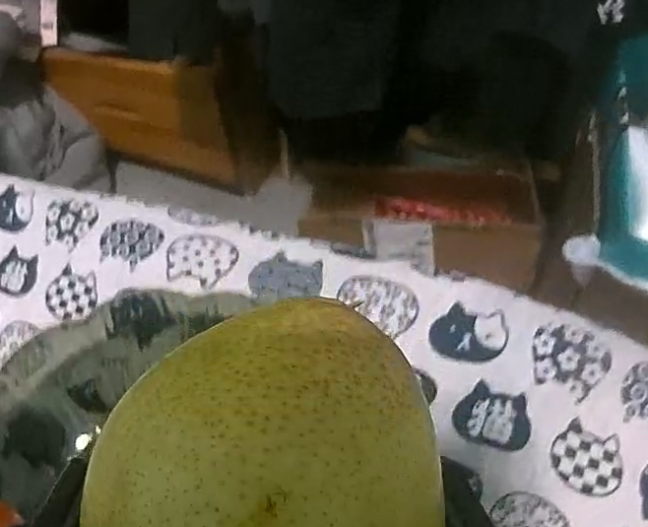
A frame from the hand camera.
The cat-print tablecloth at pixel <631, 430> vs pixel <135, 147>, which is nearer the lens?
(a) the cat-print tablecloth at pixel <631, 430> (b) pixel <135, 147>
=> (a) the cat-print tablecloth at pixel <631, 430>
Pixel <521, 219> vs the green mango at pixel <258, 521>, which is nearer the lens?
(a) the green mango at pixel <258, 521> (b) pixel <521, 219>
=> (a) the green mango at pixel <258, 521>
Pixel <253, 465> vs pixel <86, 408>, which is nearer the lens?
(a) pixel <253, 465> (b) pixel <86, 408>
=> (a) pixel <253, 465>
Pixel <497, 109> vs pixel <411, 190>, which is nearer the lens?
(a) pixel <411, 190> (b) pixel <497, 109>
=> (b) pixel <497, 109>
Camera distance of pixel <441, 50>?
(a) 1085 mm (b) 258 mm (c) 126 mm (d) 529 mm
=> (d) 529 mm
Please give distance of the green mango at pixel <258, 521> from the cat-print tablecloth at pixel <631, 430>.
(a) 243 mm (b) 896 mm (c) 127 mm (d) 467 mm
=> (a) 243 mm
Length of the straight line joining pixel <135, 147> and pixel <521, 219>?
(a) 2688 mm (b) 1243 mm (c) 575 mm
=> (c) 575 mm
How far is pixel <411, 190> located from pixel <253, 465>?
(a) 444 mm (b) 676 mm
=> (b) 676 mm
